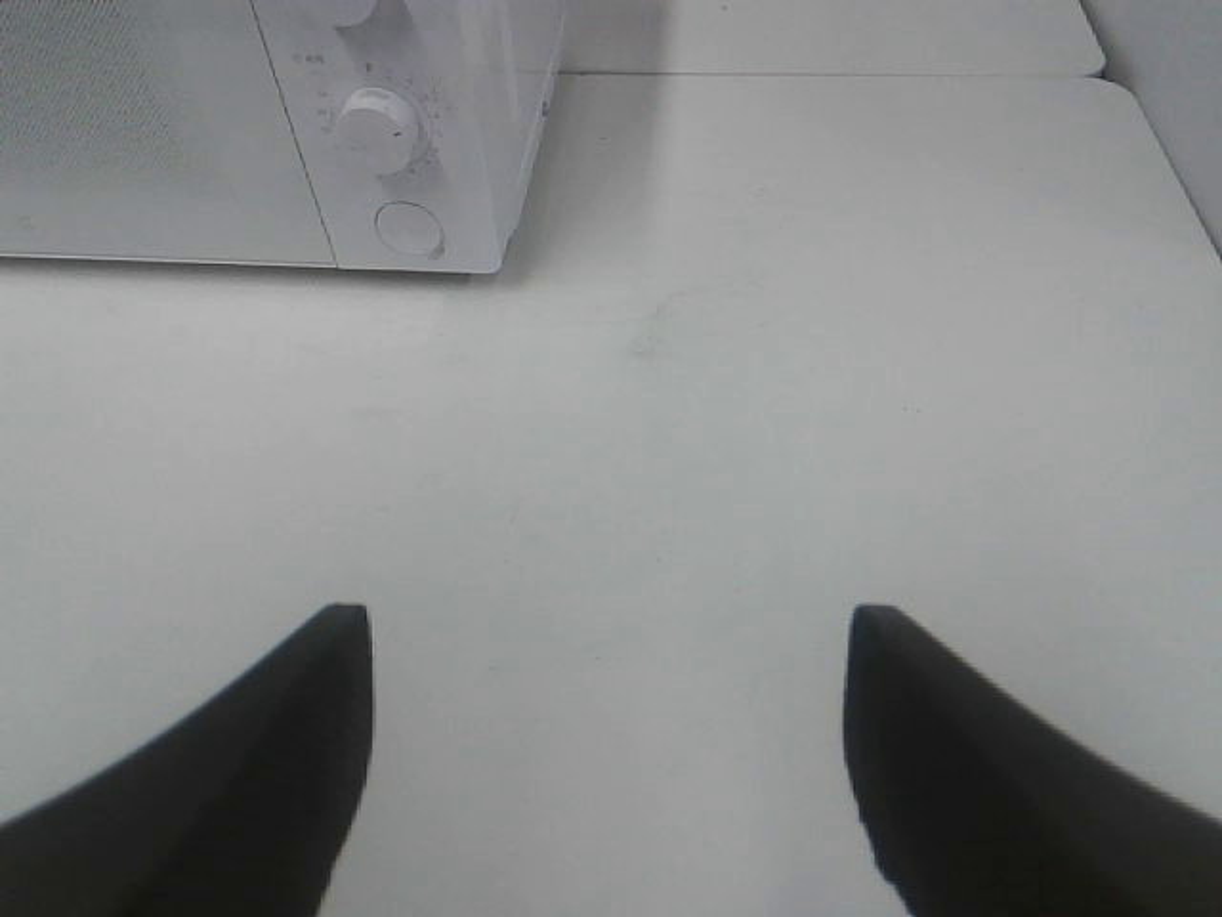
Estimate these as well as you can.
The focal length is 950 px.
Prompt: How far is the round button seen at (409, 230) from where the picture was taken? Answer in inches.
Response: 20.0 in

Prompt: Do you know how wide the round button seen at (409, 230) is? Answer in inches.
Response: 1.4 in

Prompt: What's the as-the-crow-flies distance from the round button seen at (409, 230) to the microwave seen at (358, 134)? Answer in inches.
Response: 2.7 in

Prompt: How far away does the microwave sit from the point where this was shot? Answer in inches.
Response: 17.7 in

